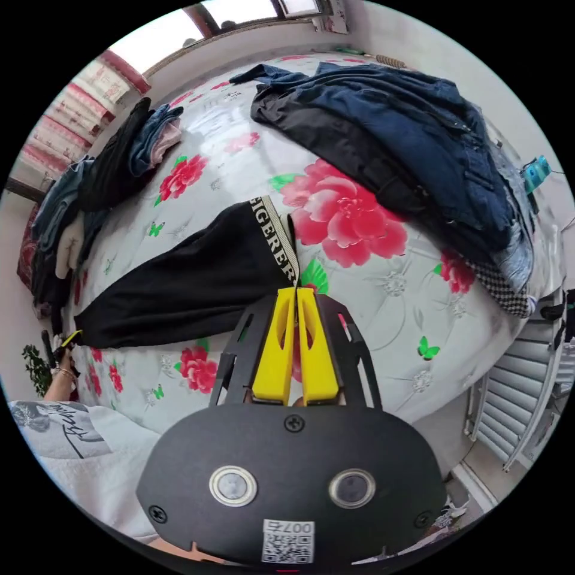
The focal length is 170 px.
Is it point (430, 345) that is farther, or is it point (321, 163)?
point (321, 163)

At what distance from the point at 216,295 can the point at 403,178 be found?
36.5cm

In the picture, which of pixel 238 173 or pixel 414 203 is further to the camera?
pixel 238 173

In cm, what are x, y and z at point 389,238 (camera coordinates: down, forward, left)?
(-8.8, 23.2, -16.1)

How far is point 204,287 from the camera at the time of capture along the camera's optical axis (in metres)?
0.263

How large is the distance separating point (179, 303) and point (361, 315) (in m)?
0.306

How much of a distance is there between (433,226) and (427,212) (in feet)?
0.082

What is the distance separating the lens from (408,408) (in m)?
0.194

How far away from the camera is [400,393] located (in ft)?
0.656

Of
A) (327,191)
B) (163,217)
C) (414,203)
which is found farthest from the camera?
(163,217)

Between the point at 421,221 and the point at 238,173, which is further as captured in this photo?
the point at 238,173

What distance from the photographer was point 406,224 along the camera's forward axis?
227 millimetres

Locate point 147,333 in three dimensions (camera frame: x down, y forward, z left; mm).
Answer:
(87, 280, 303)

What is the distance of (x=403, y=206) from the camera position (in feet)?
0.692

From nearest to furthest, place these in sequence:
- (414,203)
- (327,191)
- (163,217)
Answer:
(414,203) → (327,191) → (163,217)

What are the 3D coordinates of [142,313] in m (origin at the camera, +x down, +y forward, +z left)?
(0.043, 0.280, 0.311)

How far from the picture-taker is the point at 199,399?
10.02 inches

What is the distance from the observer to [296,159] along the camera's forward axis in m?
0.277

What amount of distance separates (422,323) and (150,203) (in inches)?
27.30

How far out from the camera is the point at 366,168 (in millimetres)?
230

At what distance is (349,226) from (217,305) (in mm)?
249

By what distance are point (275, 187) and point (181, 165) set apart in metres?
0.343

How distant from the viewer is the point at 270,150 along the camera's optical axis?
0.957 feet
